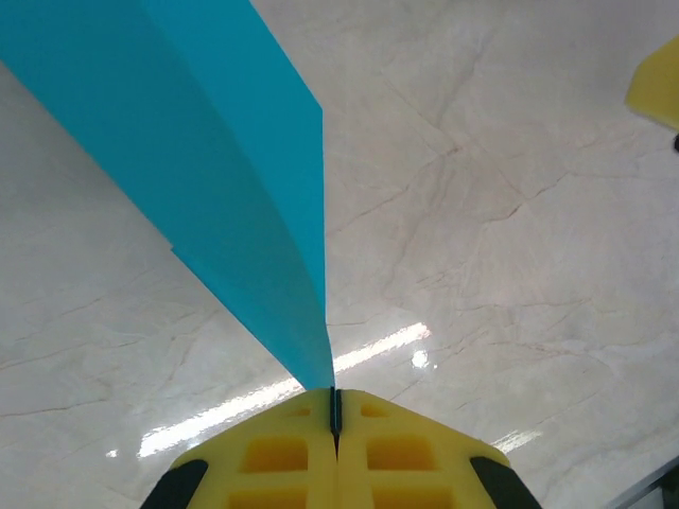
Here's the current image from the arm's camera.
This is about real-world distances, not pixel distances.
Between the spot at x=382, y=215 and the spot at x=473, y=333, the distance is 9 cm.
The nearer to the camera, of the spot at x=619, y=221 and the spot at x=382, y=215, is the spot at x=382, y=215.
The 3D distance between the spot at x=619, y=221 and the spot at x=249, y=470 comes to 30 cm.
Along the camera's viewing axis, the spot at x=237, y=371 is 20 cm out.
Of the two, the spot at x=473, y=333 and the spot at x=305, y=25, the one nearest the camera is the spot at x=305, y=25.
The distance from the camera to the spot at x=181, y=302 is 19 cm.
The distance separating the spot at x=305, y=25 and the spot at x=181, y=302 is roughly 14 cm.
